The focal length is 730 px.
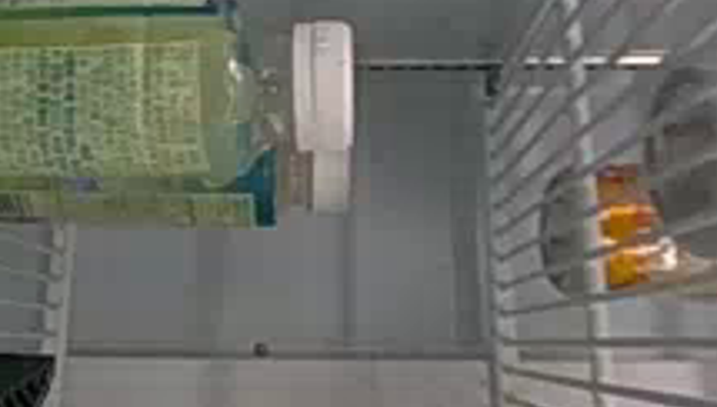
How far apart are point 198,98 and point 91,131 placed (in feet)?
0.11

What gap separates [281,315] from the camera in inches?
19.18

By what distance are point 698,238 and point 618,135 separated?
284 mm

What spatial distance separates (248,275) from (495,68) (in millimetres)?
214

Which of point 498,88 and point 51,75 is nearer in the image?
point 51,75

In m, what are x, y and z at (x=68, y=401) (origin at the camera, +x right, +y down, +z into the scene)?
(-0.182, 0.124, 0.453)

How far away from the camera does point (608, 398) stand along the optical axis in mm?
296

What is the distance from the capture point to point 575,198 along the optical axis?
327mm

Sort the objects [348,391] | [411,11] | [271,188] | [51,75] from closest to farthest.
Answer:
[51,75]
[271,188]
[411,11]
[348,391]

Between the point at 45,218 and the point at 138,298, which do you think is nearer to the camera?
the point at 45,218

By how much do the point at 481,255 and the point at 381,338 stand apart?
0.09 m

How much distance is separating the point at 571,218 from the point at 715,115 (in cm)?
13.1

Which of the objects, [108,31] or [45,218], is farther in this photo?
[45,218]

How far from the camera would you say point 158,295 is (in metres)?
0.48

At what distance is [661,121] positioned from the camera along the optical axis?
229 mm

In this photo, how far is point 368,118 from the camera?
0.50 metres

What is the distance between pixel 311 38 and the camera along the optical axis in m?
0.21

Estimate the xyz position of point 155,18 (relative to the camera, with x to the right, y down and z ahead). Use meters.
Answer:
(-0.060, -0.055, 0.207)

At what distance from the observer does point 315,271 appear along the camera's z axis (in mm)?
493

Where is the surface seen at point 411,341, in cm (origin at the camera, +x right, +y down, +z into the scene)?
(3.4, 9.1, 49.0)

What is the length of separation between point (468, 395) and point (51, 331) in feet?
0.86

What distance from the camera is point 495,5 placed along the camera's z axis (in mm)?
399

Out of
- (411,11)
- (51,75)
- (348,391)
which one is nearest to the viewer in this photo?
(51,75)
